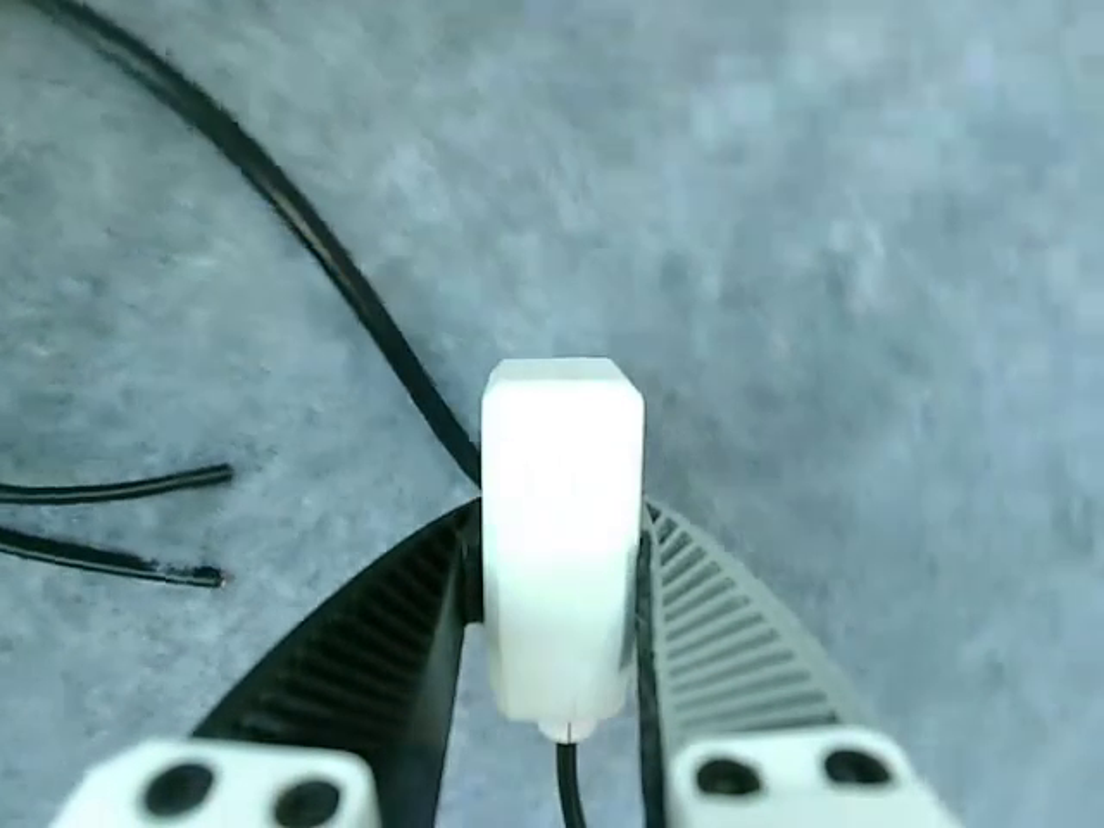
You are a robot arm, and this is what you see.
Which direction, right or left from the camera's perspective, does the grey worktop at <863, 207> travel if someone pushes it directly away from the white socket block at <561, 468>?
right
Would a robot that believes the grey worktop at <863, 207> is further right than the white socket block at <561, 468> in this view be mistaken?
no
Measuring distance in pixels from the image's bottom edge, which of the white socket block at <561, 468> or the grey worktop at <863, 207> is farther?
the grey worktop
